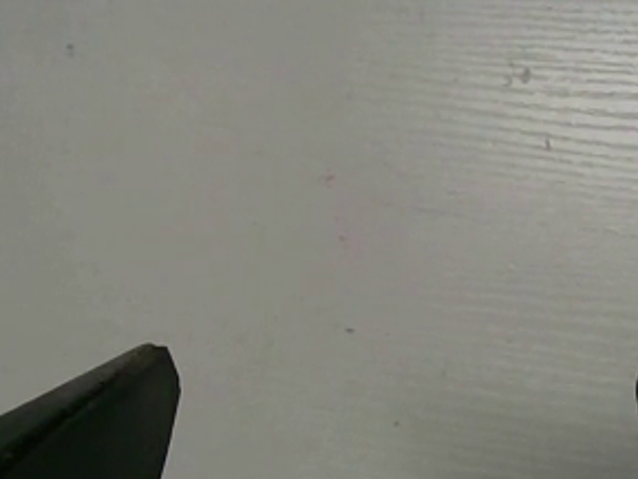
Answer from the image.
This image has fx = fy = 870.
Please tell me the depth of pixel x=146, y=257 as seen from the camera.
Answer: 33.9 centimeters
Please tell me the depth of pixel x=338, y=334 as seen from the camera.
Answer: 29.7 centimeters
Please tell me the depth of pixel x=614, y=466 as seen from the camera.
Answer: 24.8 centimeters
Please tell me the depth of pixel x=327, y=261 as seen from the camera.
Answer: 29.9 centimeters
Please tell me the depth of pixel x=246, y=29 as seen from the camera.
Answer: 31.7 centimeters
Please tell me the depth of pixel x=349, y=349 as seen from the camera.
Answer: 29.5 centimeters
